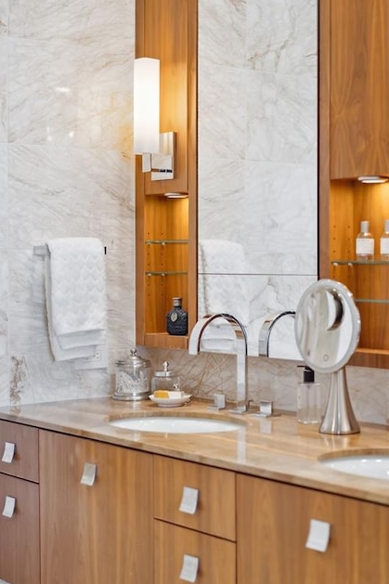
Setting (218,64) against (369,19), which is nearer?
(369,19)

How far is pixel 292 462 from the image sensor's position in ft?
6.69

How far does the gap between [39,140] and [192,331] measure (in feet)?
2.50

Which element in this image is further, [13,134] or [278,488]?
[13,134]

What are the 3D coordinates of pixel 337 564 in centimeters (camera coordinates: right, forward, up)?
(27, 184, -51)

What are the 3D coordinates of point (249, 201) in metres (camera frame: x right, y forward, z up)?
(0.16, 2.76, 0.26)

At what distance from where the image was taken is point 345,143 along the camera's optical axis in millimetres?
2428

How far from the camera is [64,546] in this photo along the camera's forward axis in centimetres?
258

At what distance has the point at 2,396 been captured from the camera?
113 inches

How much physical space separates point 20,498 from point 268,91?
4.34 ft

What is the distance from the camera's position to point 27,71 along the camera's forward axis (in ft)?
9.47

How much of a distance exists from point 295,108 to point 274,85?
0.11 meters

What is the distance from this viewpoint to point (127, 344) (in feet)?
10.4

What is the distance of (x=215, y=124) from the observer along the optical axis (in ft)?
9.35

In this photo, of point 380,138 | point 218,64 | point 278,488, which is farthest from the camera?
point 218,64

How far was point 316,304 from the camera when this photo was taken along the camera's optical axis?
230cm

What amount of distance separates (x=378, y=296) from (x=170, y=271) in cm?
90

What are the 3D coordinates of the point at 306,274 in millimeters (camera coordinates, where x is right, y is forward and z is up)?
(298, 2556, 47)

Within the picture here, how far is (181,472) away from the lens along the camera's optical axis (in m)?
2.22

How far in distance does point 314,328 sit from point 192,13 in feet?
3.77

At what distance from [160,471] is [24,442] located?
570 mm

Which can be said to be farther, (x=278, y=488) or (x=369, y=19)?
(x=369, y=19)

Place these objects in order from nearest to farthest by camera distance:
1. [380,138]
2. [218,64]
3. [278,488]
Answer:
[278,488] < [380,138] < [218,64]
